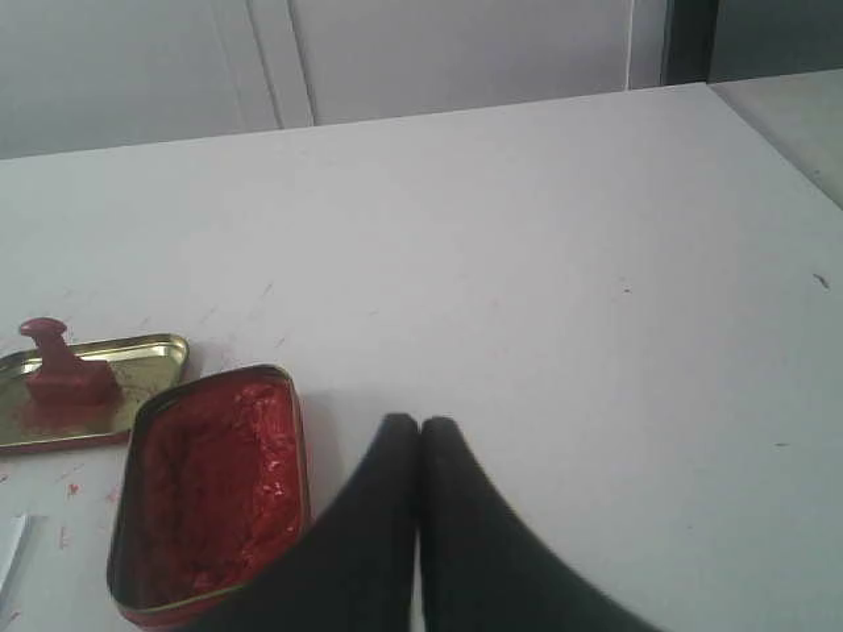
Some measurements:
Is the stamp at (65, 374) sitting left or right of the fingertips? Left.
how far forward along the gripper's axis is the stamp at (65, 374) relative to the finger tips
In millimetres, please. 256 millimetres.
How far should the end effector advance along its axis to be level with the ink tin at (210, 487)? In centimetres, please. 16.7 centimetres.
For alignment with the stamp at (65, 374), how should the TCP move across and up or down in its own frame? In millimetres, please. Left by 213 millimetres; down by 118 millimetres.
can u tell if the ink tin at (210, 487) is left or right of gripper Left.
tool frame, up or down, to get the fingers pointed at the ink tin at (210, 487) Down.
